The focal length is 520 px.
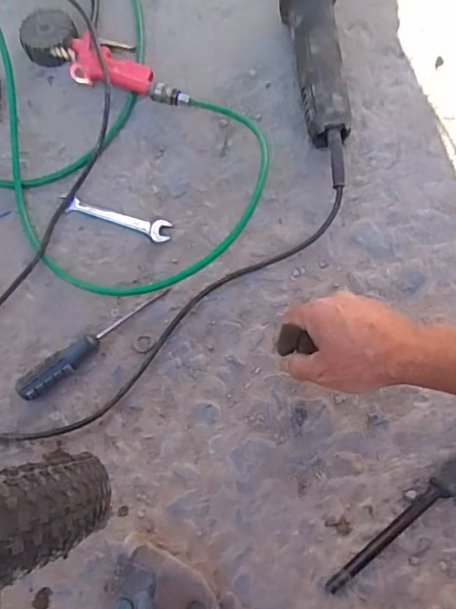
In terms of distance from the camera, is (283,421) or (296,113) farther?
(296,113)

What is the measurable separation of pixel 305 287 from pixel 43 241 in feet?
0.993

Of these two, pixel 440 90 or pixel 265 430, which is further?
pixel 440 90

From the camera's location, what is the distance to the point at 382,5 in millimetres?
736

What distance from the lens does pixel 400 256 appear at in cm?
58.8

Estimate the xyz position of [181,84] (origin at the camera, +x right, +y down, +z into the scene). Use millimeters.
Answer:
(-61, -287, 687)

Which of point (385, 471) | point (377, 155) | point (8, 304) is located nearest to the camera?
point (385, 471)

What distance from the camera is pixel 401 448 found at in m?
0.517

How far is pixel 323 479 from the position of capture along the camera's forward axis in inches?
19.80

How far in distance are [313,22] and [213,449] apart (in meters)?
0.512

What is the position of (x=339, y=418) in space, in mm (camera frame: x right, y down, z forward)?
(113, 116, 525)

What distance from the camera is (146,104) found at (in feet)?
2.184

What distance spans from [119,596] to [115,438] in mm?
144

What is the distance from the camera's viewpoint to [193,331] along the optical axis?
0.558 m

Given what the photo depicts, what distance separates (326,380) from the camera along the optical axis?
1.397 ft

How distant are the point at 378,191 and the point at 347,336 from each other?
272 millimetres

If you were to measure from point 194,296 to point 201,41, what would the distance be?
1.230ft

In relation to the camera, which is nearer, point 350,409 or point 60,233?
point 350,409

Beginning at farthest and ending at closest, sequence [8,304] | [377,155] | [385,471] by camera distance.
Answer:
[377,155], [8,304], [385,471]

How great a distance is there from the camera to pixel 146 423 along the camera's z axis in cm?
52.6

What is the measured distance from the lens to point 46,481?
21.8 centimetres

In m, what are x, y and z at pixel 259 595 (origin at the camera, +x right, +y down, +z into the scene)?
(0.028, 0.266, 0.466)

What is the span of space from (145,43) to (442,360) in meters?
0.582
